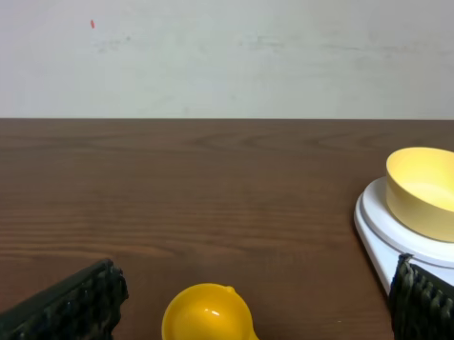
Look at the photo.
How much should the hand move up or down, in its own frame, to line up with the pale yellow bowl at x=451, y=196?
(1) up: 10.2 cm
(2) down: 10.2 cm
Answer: (2) down: 10.2 cm
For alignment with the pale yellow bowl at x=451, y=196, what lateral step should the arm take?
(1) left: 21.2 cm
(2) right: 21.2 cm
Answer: (2) right: 21.2 cm
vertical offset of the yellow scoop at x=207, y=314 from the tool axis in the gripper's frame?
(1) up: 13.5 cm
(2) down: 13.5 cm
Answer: (2) down: 13.5 cm
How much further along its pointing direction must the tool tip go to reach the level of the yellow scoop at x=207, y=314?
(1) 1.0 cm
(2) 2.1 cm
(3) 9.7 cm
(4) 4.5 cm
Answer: (3) 9.7 cm
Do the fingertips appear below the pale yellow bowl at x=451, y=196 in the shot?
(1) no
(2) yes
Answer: (2) yes
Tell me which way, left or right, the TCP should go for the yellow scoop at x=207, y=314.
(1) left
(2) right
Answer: (1) left
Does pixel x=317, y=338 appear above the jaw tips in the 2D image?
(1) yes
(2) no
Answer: (2) no
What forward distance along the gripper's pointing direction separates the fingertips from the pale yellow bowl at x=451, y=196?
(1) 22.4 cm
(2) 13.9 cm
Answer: (1) 22.4 cm
